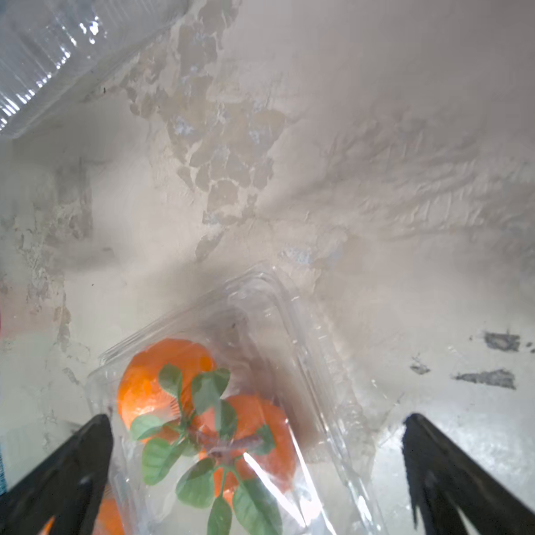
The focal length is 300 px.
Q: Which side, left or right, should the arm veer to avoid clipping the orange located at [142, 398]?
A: Right
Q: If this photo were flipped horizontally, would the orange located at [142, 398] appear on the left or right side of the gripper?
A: Right
